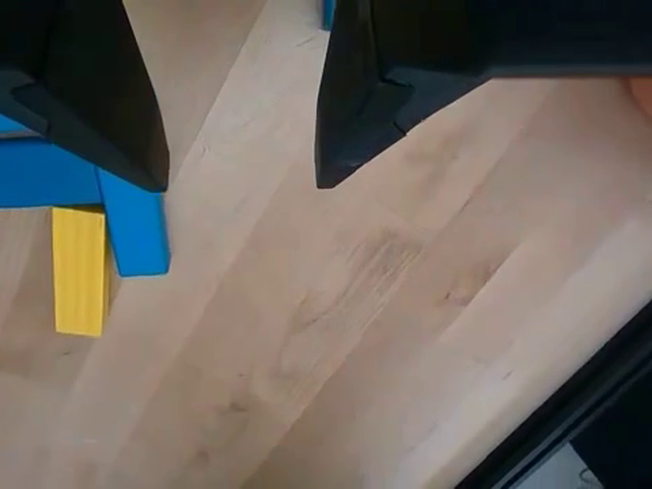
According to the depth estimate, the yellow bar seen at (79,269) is two hundred seventeen millimetres from the camera.
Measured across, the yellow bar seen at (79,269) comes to twenty-six millimetres.
